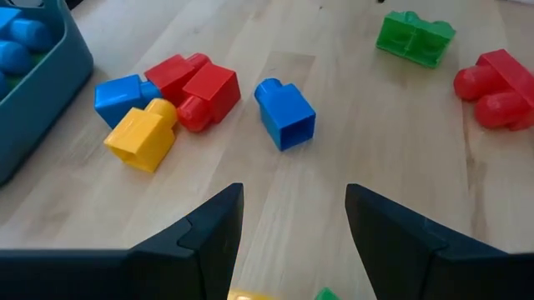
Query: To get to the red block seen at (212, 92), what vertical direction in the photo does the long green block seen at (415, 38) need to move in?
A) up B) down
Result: B) down
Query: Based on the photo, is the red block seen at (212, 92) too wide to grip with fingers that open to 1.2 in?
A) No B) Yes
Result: B) Yes
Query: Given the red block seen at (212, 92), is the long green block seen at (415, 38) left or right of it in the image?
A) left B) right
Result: B) right
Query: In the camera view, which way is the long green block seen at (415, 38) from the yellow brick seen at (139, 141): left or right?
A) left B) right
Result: B) right
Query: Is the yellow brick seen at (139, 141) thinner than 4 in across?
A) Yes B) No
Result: A) Yes
